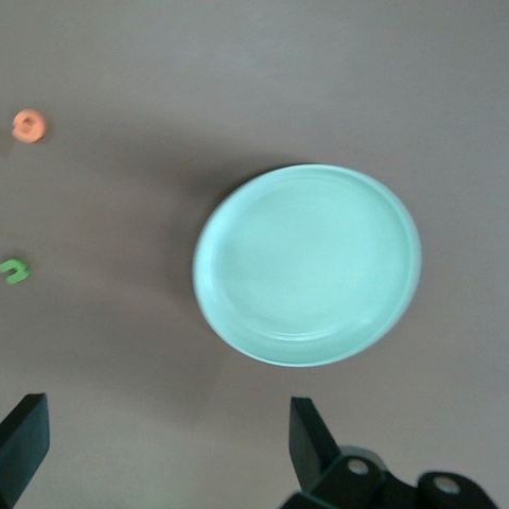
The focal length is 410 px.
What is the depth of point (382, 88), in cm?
33.4
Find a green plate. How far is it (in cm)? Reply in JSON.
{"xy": [306, 262], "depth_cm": 38.8}
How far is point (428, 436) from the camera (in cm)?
45.6
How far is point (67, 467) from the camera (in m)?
0.51
